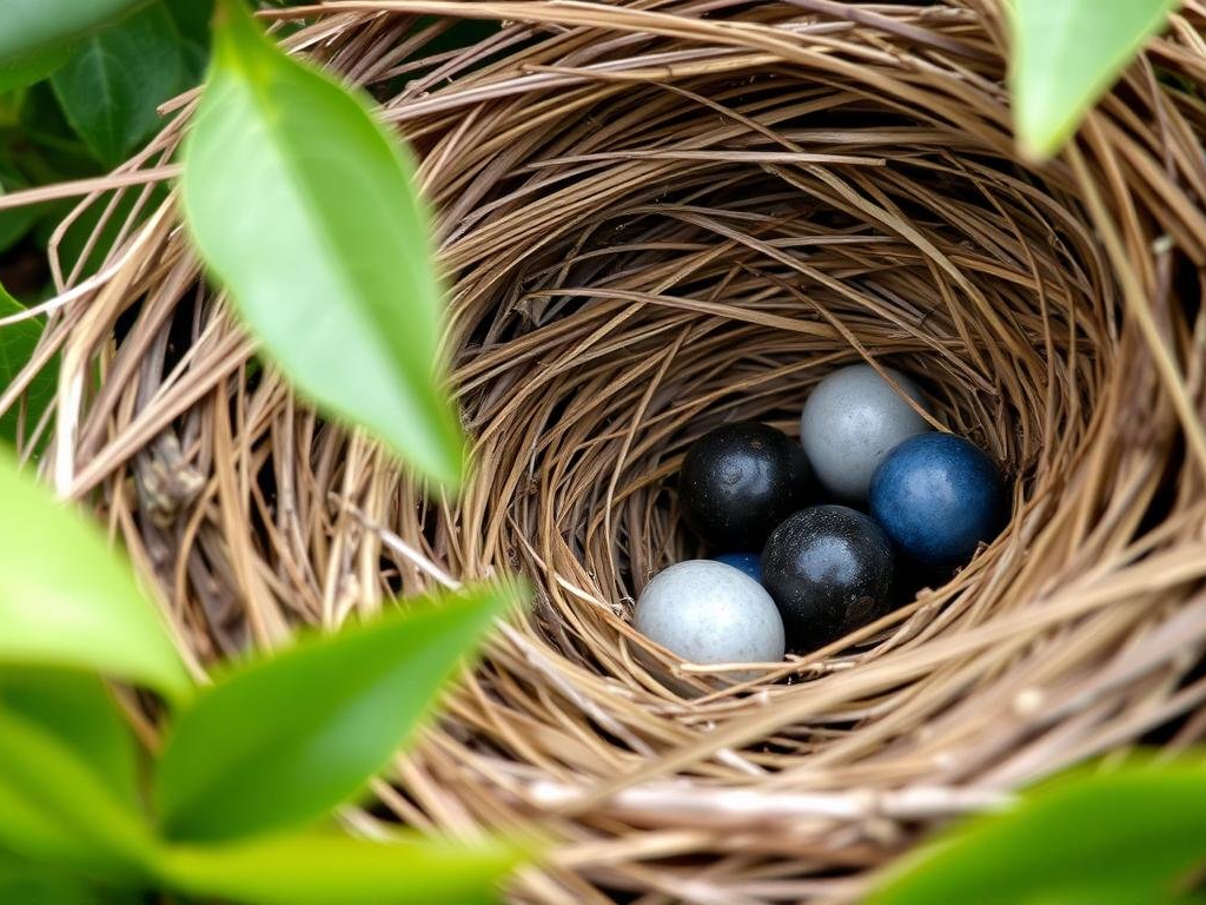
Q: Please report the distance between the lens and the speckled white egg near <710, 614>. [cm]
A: 25.1 cm from the camera.
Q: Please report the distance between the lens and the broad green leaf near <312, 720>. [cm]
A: 17.1 cm from the camera.
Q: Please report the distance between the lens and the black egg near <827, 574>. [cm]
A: 25.7 cm from the camera.
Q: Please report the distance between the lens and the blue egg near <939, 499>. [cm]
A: 25.8 cm from the camera.
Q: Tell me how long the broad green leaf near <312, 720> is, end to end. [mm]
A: Roughly 38 mm.
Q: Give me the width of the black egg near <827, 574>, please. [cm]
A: That'd be about 1.8 cm.
